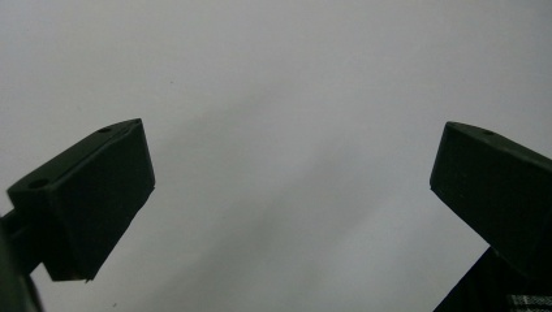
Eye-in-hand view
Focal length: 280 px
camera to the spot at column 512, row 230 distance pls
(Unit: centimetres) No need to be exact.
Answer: Around 6 cm.
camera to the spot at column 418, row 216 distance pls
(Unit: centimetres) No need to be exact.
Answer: Around 16 cm.
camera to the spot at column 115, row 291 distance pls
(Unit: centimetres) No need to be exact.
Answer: Around 14 cm.
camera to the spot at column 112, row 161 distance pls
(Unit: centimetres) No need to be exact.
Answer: Around 7 cm.
